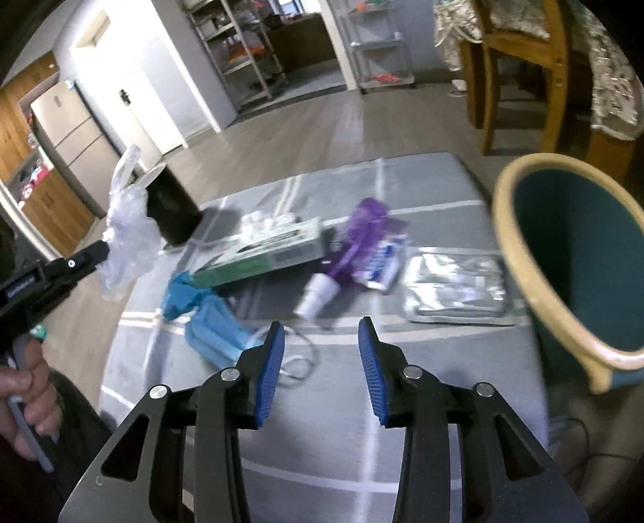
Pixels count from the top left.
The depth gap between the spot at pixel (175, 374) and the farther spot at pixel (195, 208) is 6 in.
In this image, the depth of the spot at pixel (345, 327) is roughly 8 in.
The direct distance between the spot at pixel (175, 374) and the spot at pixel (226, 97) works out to 92 in.
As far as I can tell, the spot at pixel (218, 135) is 66 in from the camera.
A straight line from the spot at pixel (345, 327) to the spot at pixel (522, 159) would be 10 in long.
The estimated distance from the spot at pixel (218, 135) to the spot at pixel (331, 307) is 80 in.
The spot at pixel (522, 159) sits 7 in from the camera.
